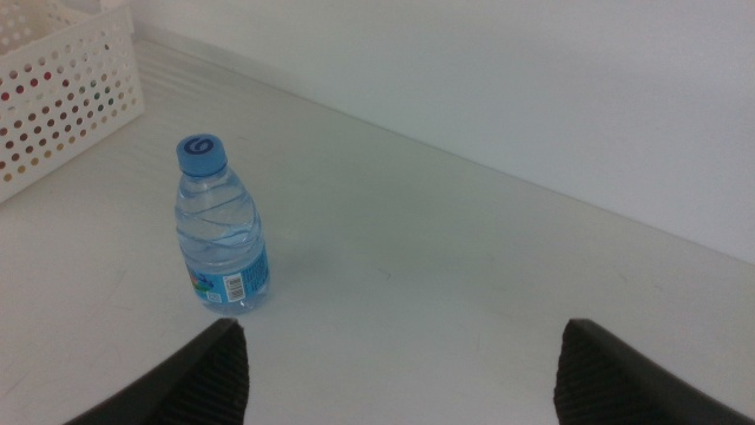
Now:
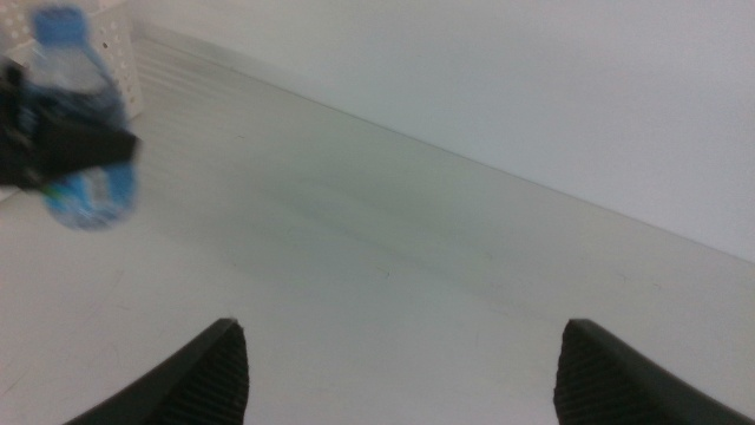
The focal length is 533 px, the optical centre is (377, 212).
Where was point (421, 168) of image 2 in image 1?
[422, 169]
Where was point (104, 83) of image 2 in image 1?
moved
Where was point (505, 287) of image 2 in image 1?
[506, 288]
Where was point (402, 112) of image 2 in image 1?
[403, 114]
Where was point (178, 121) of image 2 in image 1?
[179, 122]
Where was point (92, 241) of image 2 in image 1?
[93, 242]
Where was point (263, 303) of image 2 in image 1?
[264, 304]
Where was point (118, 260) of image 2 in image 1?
[119, 260]
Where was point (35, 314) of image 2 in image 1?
[36, 314]
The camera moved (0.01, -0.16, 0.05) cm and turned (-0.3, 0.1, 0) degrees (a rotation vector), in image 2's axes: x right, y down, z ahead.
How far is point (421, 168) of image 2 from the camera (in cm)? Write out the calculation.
Match in image 1: (422, 169)
Lens distortion: small
With the camera's turn undone = (422, 169) rotated by (0.3, -0.1, 0) degrees = (421, 166)
Shift in y = 166 - 168 = -2 px, too small to triangulate
Depth ≈ 64.9 cm
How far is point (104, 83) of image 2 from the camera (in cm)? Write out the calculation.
Match in image 1: it moved, so can't triangulate
Depth ≈ 36.8 cm
